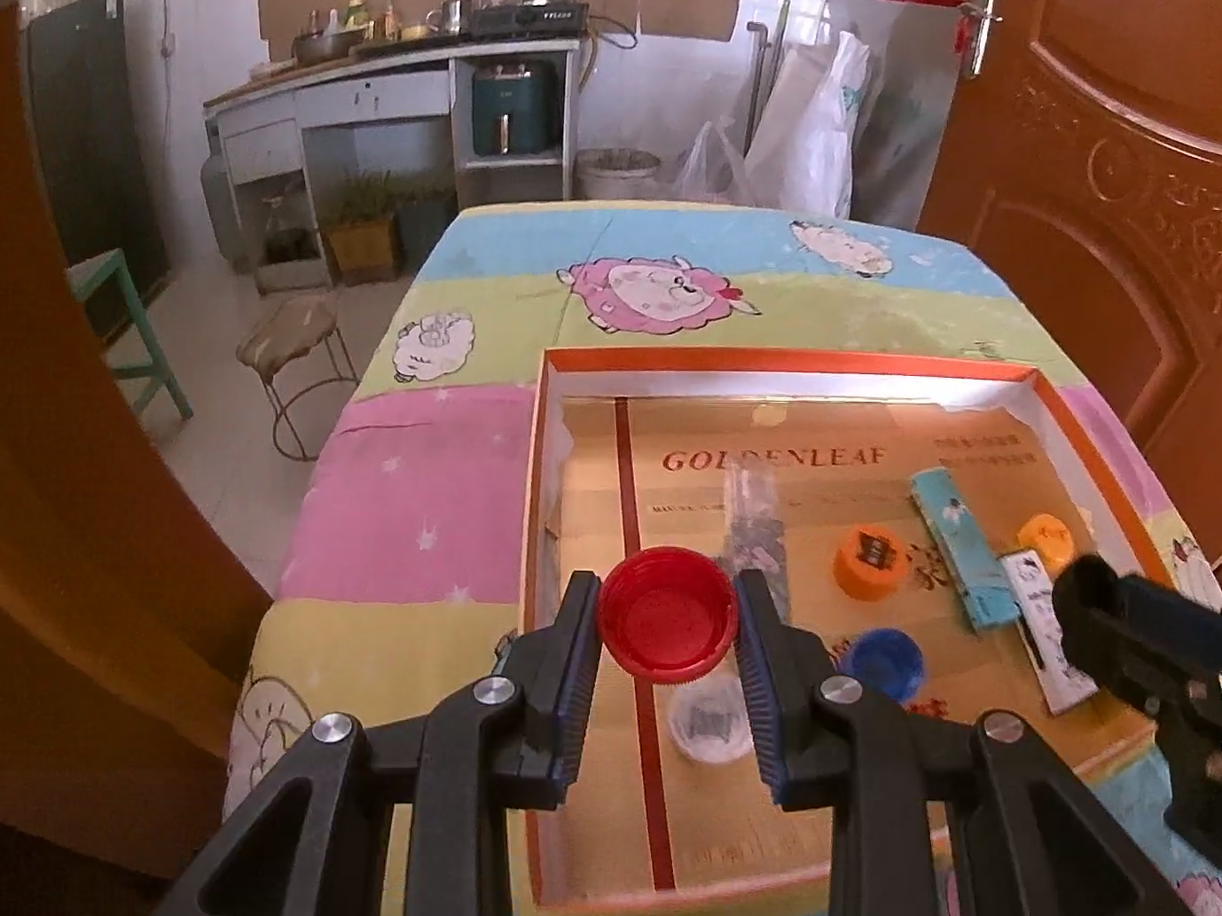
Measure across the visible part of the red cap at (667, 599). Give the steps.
Physical span ~ 3.1 cm
Edges: (667, 546), (667, 683)
Span in pixels = 683 - 546 = 137 px
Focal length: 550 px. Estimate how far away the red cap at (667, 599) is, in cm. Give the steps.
Depth = focal length * physical span / span in pixels = 550 * 3.1 / 137 = 12.4 cm
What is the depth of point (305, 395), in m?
1.173
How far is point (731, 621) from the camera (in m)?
0.112
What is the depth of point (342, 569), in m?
0.191
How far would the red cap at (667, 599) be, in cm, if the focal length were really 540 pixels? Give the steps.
Depth = focal length * physical span / span in pixels = 540 * 3.1 / 137 = 12.2 cm
